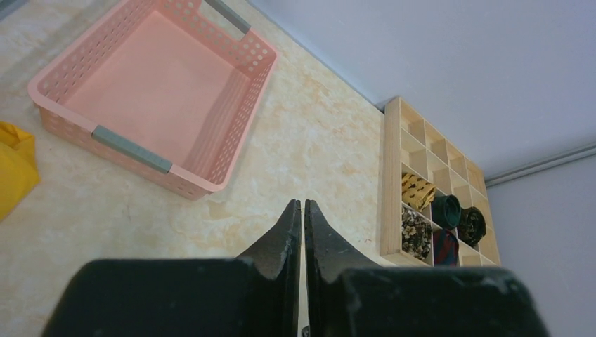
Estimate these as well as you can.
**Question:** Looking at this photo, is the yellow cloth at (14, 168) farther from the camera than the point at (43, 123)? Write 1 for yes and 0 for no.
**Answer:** 0

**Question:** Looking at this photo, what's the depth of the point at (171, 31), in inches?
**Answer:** Around 19.4in

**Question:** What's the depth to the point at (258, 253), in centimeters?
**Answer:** Around 8.6cm

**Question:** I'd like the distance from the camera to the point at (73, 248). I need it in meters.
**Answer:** Around 0.317m

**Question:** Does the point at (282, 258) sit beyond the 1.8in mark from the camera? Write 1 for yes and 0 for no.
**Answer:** 1

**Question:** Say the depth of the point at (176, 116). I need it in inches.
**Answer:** Around 17.4in

